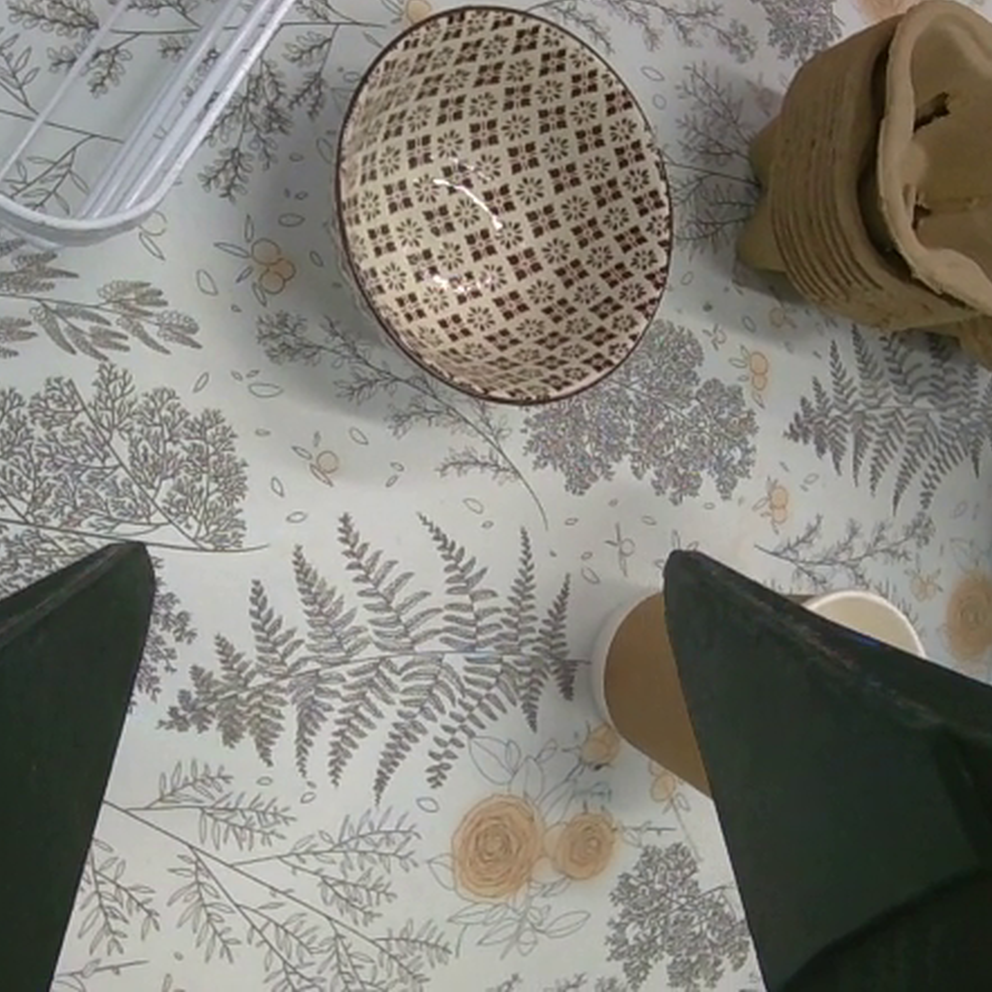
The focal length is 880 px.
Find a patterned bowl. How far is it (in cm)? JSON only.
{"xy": [503, 194], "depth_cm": 31.1}
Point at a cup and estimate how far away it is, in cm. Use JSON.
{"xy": [634, 665], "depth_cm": 31.6}
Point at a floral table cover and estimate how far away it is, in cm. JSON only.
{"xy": [373, 791], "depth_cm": 30.7}
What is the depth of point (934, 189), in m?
0.357
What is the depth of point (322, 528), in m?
0.299
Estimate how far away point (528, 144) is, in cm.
30.1
